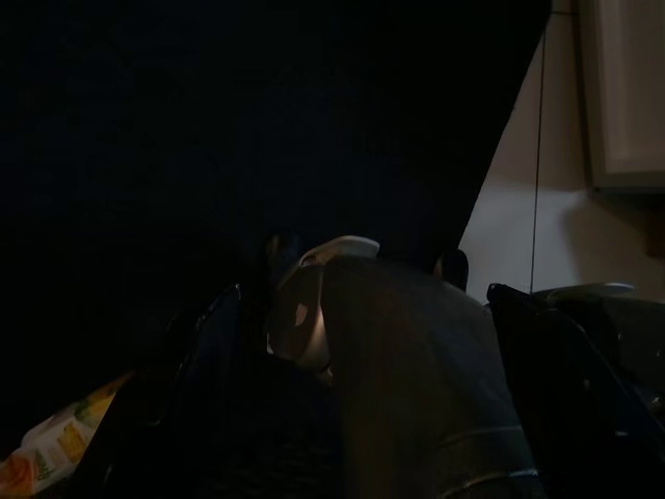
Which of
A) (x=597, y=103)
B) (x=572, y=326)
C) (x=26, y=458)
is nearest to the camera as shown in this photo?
(x=572, y=326)

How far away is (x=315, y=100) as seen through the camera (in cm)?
61.4

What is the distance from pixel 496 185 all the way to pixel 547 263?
0.602 ft

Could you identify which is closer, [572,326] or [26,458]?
[572,326]

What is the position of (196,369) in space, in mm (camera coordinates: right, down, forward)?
(-25, 22, 78)

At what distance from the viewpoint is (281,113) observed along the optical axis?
1.977 ft

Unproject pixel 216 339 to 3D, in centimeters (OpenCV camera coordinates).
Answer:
(-2.5, 1.9, 9.0)

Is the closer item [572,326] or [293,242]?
[572,326]

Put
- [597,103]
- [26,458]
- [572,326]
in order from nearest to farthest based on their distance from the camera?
[572,326]
[26,458]
[597,103]

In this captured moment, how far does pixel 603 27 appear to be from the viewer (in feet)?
2.08

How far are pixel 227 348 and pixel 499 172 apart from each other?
71.6cm

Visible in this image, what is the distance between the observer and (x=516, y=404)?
0.09 metres

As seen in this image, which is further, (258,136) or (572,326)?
(258,136)

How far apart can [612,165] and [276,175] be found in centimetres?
54.3

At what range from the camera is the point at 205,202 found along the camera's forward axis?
588 millimetres

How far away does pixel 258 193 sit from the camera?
0.61 m

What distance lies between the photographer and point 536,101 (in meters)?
0.73

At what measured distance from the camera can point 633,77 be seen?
61.3 centimetres

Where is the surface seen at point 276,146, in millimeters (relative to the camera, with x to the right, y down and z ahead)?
(-81, -152, 605)

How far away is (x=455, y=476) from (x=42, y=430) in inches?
22.92

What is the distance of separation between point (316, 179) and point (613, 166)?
1.595 feet

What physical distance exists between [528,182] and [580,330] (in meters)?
0.74

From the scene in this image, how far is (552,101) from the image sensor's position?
74.0 centimetres
